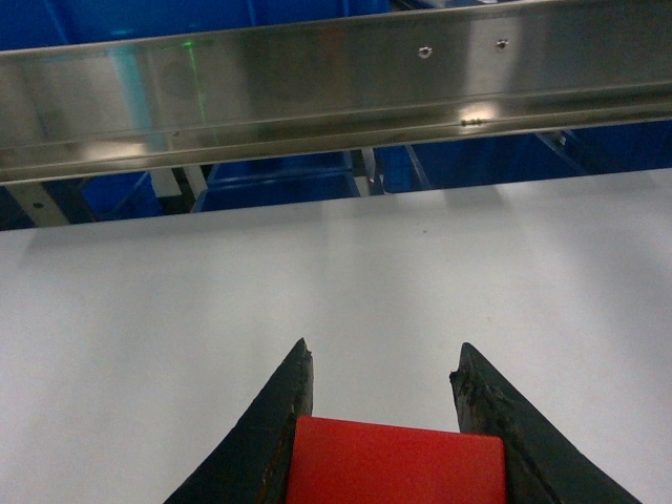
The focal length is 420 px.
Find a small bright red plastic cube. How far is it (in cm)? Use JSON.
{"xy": [397, 463], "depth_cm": 6.5}
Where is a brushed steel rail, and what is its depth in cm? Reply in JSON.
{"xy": [316, 89], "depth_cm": 31.6}
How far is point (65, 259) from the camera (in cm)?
42.0
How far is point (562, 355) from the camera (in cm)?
31.5
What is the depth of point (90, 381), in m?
0.325
